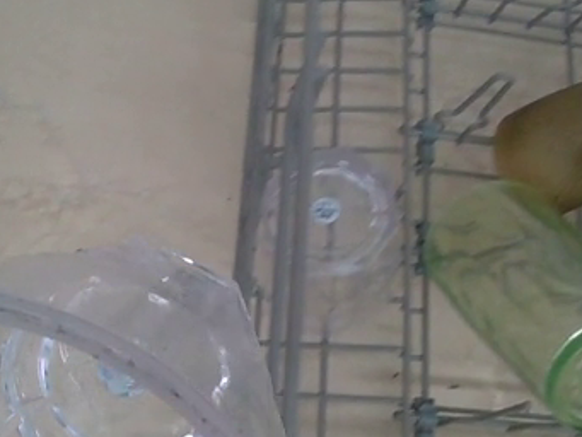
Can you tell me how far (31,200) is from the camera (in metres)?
0.435

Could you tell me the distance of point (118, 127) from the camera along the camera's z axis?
0.464 m

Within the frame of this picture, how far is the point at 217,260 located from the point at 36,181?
0.131 m

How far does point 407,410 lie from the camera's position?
381mm

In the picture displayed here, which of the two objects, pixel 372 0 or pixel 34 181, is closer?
pixel 34 181

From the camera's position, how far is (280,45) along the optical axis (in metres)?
0.489

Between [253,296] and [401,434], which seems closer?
[401,434]

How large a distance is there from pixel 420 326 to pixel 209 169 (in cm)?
17.8

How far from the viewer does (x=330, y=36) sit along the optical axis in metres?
0.512

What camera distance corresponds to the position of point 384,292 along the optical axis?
1.449 ft

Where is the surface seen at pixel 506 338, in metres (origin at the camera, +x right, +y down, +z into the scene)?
(0.107, 0.060, 0.331)

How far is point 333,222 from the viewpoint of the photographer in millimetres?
318

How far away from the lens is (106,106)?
0.469 m

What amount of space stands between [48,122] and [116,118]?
0.151 ft

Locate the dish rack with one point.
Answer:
(297, 34)

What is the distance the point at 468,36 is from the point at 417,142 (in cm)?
11.4

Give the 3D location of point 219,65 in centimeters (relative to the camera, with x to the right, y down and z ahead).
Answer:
(-5.2, -11.1, 49.4)

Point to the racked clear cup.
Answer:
(328, 214)

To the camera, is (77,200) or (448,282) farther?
(77,200)
